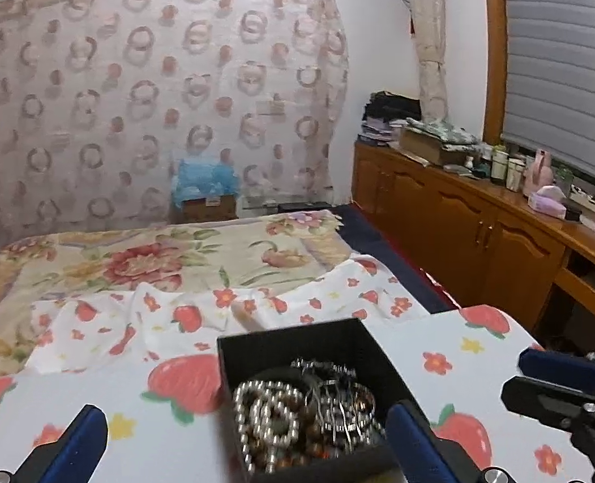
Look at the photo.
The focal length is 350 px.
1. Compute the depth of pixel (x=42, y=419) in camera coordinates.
21.8 cm
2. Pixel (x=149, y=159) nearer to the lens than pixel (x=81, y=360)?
No
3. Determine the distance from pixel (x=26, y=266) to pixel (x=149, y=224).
107.5 cm
